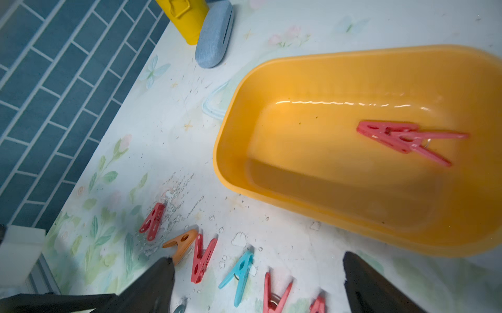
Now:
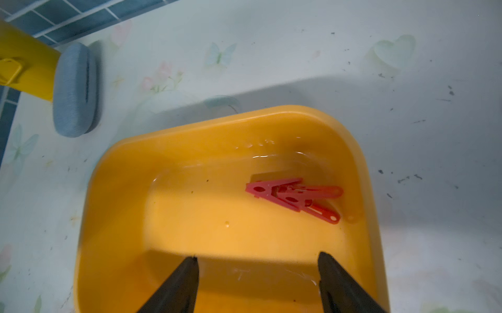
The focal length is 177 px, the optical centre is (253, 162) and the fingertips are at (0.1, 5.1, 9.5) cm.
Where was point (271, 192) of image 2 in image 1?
[385, 131]
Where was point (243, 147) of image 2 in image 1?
[362, 93]
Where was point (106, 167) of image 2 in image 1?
[250, 80]
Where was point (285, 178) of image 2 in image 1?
[401, 122]
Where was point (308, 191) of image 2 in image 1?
[426, 134]
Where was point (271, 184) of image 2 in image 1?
[386, 125]
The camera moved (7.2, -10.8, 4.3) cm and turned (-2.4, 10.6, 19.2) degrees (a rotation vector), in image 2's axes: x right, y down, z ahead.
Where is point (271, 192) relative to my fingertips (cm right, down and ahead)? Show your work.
Match in image 1: (385, 131)
Lens distortion: small
With the camera's turn undone = (385, 131) rotated by (2.4, -10.6, -19.2) degrees = (325, 94)
Disparity in y = 94 - 192 = -98 px
Pixels from centre = 94 - 162 = -68 px
Depth = (focal length * move down - pixels from centre * move ahead) / disparity = (177 * (-10.8) - (-68) * 4.3) / (-98) = (-1911.6 - (-292.4)) / (-98) = -1619.2 / (-98) = 16.5 cm
Right of the camera = (x - centre x) * depth / focal length = (271 - 253) * 16.5 / 177 = 1.7 cm
Down from the camera = (y - centre y) * depth / focal length = (192 - 162) * 16.5 / 177 = 2.8 cm
Offset = (right, down, depth) - fingertips = (1.7, 2.8, 16.5) - (0.1, 5.1, 9.5) = (1.6, -2.3, 7.0) cm
Would closing now pinch that exact spot? no
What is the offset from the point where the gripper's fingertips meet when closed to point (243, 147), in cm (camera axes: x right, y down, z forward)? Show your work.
Match in image 1: (362, 93)
Lens distortion: small
With the camera's turn undone = (362, 93) rotated by (2.4, -10.6, -19.2) degrees = (296, 65)
Disparity in y = 65 - 147 = -82 px
Pixels from centre = 65 - 162 = -97 px
Depth = (focal length * move down - pixels from centre * move ahead) / disparity = (177 * (-10.8) - (-97) * 4.3) / (-82) = (-1911.6 - (-417.1)) / (-82) = -1494.5 / (-82) = 18.2 cm
Right of the camera = (x - centre x) * depth / focal length = (243 - 253) * 18.2 / 177 = -1.0 cm
Down from the camera = (y - centre y) * depth / focal length = (147 - 162) * 18.2 / 177 = -1.5 cm
Offset = (right, down, depth) - fingertips = (-1.0, -1.5, 18.2) - (0.1, 5.1, 9.5) = (-1.1, -6.6, 8.7) cm
Would closing now pinch that exact spot? no
